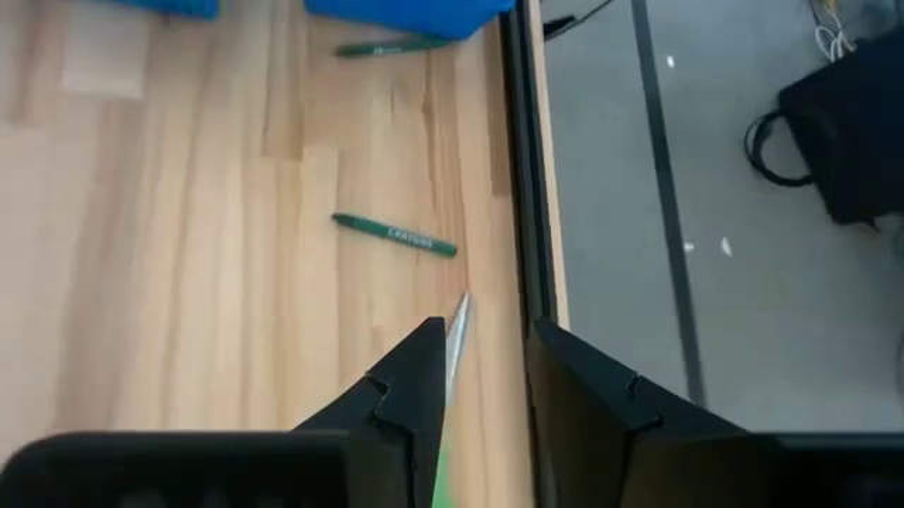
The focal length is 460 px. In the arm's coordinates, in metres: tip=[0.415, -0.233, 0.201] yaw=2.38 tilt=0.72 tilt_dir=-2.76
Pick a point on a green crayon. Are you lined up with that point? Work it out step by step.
Green crayon: pixel (369, 226)
Spot straight below the gripper: (354, 369)
Error right in the picture ≈ 0.003 m
Error up in the picture ≈ 0.094 m
Picture right, in the arm's axes = (cos(yaw), sin(yaw)) = (cos(2.38), sin(2.38)) = (-0.724, 0.690)
Picture up, in the arm's axes = (-sin(yaw), cos(yaw)) = (-0.690, -0.724)
Move = error right · picture right + error up · picture up = 0.003 · (-0.724, 0.690) + 0.094 · (-0.690, -0.724) = (-0.067, -0.066) m
New position = tip + move = (0.415, -0.233) + (-0.067, -0.066) = (0.348, -0.299) m
Distance to move = √((-0.067)² + (-0.066)²) = 0.094 m
Lined up (within 0.02 m)? 0.094 ≥ 0.02, so no
